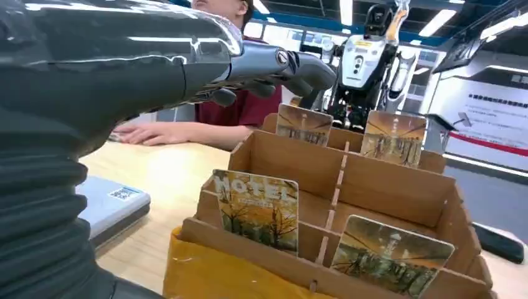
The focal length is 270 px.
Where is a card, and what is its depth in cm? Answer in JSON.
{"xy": [387, 255], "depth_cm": 15.1}
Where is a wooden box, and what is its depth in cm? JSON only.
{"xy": [350, 184], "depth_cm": 26.2}
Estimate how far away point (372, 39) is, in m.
1.746
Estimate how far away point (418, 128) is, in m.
0.255
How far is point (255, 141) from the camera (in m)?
0.283
